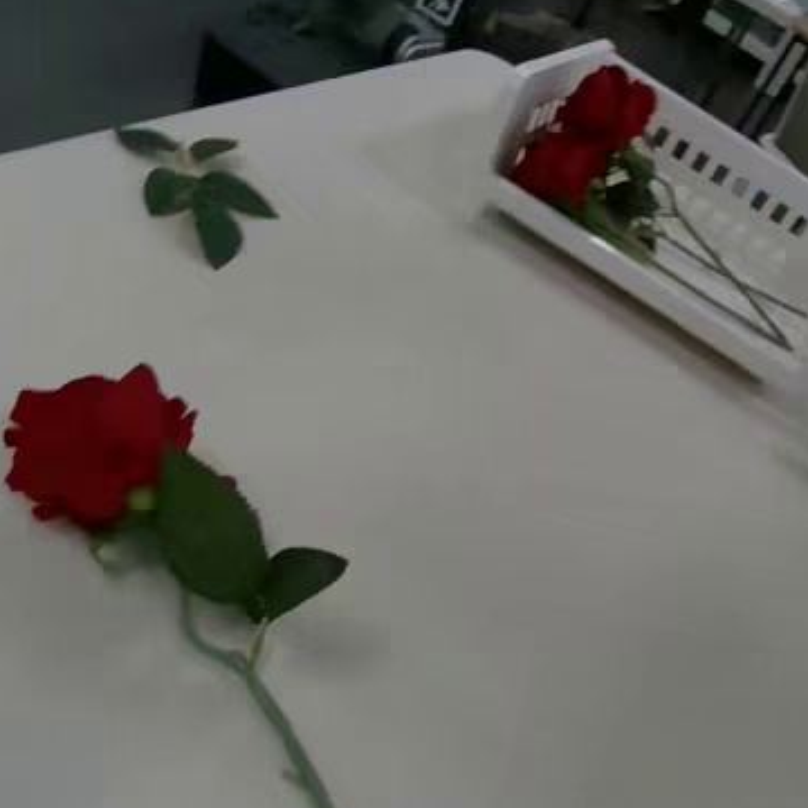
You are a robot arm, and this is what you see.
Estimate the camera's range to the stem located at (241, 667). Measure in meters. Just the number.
0.389
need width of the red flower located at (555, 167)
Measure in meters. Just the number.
0.063
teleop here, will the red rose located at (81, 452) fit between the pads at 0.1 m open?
yes
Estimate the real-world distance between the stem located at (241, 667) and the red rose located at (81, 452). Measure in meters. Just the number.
0.114
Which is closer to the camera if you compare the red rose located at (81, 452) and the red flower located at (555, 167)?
red rose
